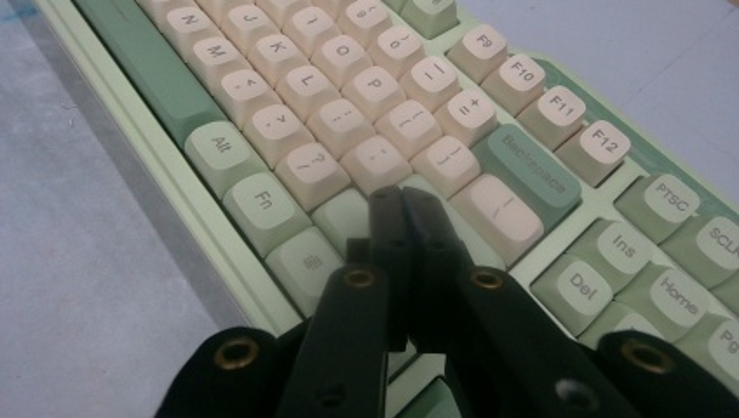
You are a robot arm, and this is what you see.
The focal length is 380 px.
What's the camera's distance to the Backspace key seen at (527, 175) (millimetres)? around 121 mm
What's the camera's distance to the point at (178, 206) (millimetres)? around 114 mm
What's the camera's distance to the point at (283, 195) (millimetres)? around 111 mm
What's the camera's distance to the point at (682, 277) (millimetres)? around 110 mm
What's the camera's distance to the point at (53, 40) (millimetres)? around 160 mm
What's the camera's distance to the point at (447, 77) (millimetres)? around 135 mm
